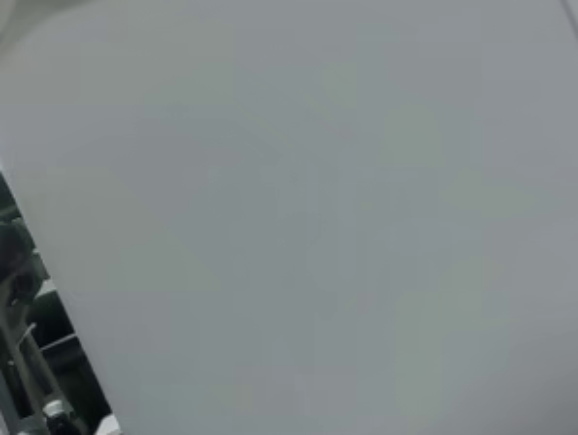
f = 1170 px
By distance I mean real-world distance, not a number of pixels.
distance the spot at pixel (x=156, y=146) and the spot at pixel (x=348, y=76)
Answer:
I get 138 millimeters.
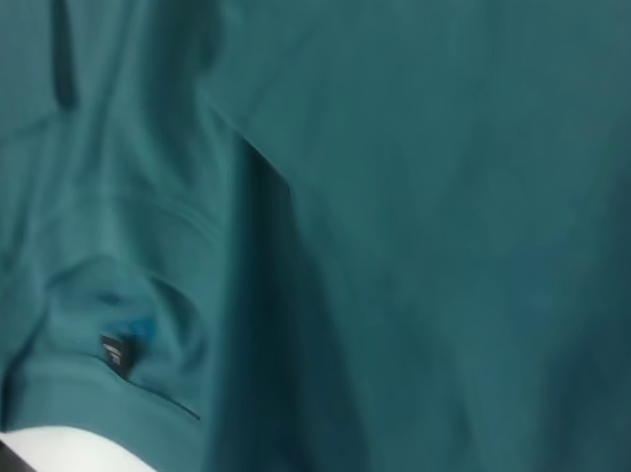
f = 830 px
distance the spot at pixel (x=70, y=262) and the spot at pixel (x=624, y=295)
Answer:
I get 237 millimeters.
